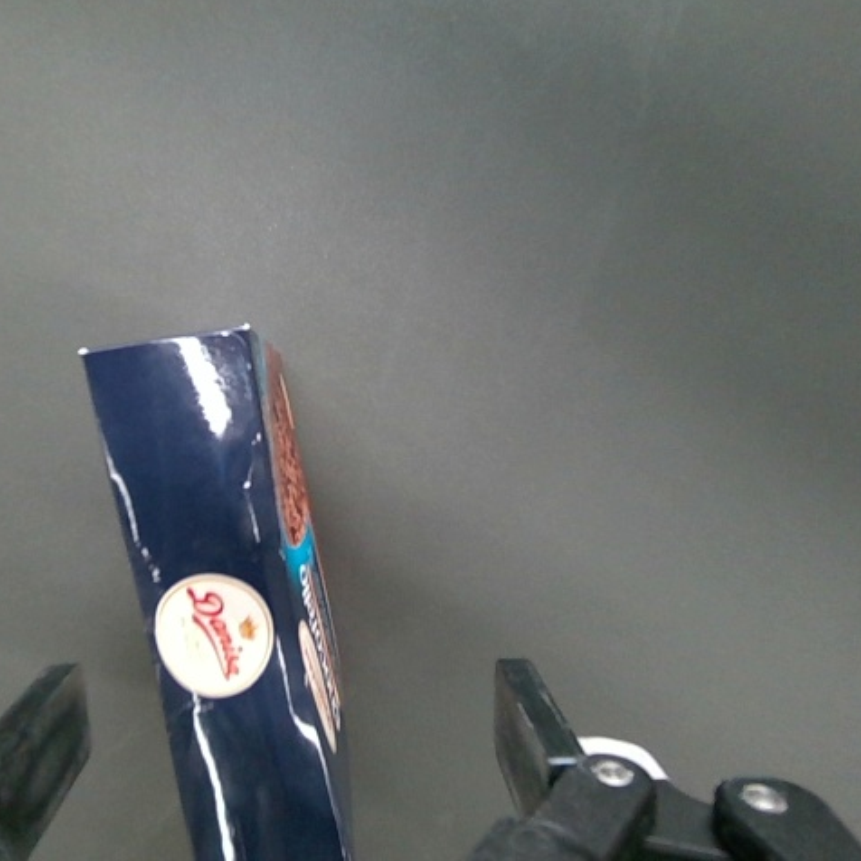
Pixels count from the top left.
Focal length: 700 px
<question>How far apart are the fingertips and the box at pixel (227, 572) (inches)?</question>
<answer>1.0</answer>
